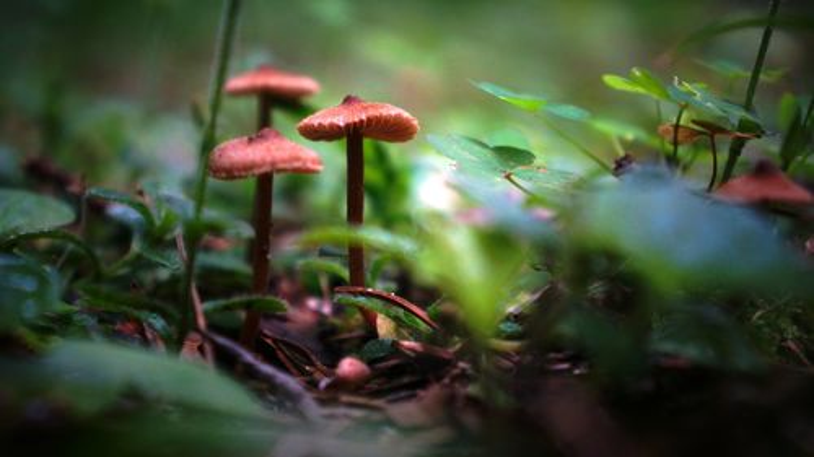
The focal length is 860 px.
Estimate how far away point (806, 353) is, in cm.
18.8
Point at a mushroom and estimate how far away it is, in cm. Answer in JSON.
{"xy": [355, 130], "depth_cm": 22.4}
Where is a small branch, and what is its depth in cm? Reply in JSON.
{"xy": [271, 378], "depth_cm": 16.7}
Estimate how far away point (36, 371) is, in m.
0.15
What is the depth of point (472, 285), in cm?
15.3
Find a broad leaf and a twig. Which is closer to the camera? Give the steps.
Broad leaf: at (140, 374), depth ≈ 14.7 cm
Twig: at (196, 303), depth ≈ 20.0 cm
Comparison: 14.7 < 20.0
Answer: broad leaf
